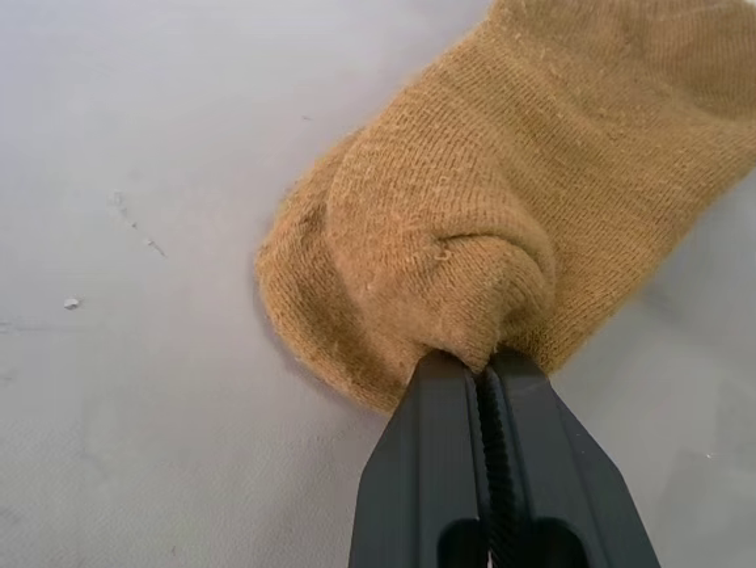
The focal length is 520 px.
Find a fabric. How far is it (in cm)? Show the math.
Position in the image: (528, 180)
Edges: (420, 74), (633, 289)
Size in the image = sqrt((633 - 420)**2 + (289 - 74)**2) = 303 px
Actual size ~ 6.9 cm
Depth = focal length * actual size / size in the image = 520 * 6.9 / 303 = 11.8 cm
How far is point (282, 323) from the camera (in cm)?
10.7
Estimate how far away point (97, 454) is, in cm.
9.3
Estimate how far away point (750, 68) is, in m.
0.15
